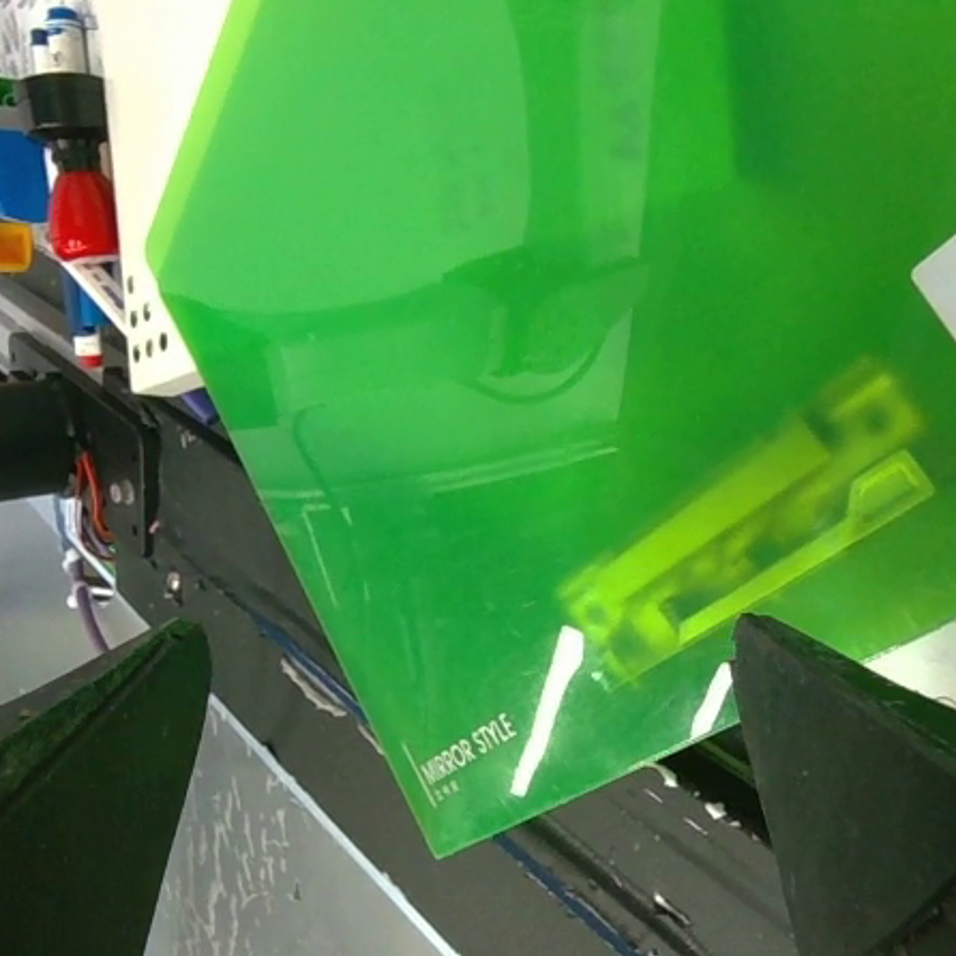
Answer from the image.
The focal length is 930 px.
Question: What is the remaining forward travel for the fingers to reach the thin green folder at <543, 234>?
Answer: 11 cm

Question: Horizontal alignment with the thin green folder at <543, 234> requires moving which way, left or right?
Answer: right

